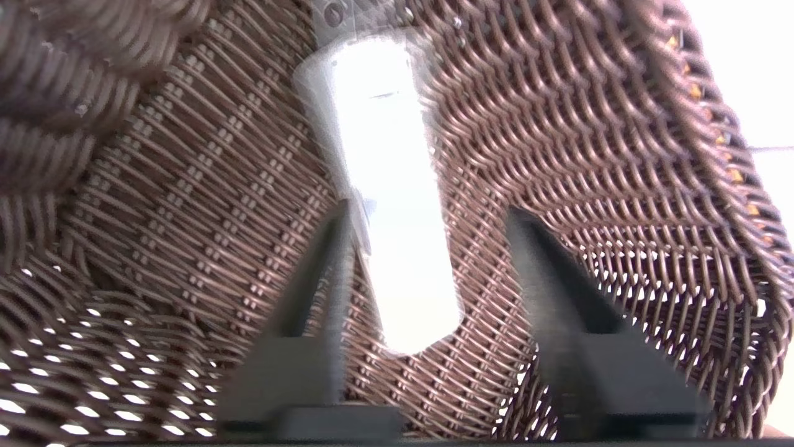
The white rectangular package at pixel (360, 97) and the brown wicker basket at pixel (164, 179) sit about 2.9 inches from each other.
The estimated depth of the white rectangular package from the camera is 5.7 inches.
